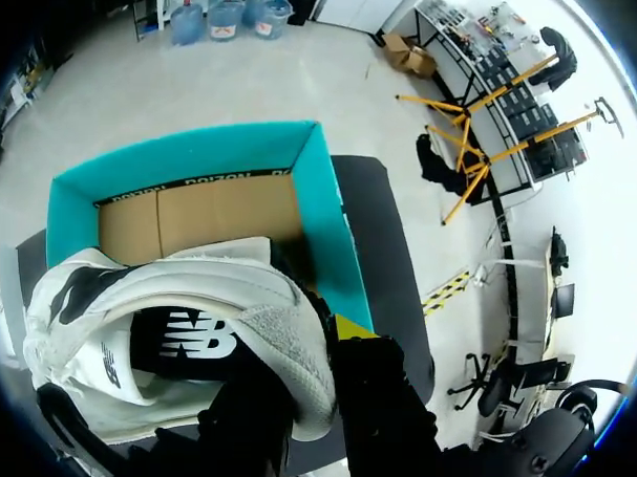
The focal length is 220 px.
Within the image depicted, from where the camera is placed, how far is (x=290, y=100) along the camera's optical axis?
4.331 ft

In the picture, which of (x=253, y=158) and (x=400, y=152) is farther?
(x=400, y=152)

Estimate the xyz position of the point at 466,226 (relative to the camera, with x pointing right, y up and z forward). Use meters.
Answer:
(1.376, 0.105, 1.739)

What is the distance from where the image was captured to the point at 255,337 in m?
0.062

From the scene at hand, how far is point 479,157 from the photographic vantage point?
5.077 ft

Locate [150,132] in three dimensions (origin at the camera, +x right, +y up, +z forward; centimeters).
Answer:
(-104.8, 65.7, 97.0)

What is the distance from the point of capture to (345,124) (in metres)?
1.439

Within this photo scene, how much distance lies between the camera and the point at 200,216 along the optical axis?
332mm

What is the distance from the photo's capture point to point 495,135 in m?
1.616

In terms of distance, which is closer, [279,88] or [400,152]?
[279,88]

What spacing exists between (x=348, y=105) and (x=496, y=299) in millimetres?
2478

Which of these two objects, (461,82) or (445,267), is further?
(461,82)

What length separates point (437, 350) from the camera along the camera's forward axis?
1.418 metres

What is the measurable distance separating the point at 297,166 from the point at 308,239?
0.125 metres

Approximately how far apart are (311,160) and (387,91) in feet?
6.552

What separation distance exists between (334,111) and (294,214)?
137.1cm

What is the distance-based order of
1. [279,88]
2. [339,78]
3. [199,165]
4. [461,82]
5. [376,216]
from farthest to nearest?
[461,82] → [339,78] → [279,88] → [376,216] → [199,165]

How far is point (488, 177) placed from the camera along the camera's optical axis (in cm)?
194.0

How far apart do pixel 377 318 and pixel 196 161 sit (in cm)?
42.3

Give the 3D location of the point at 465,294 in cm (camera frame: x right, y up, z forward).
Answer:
(129.7, -49.5, 161.1)

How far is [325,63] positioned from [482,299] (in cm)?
265.9

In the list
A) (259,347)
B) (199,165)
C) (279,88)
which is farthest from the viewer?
(279,88)

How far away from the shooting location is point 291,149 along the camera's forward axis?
312 mm
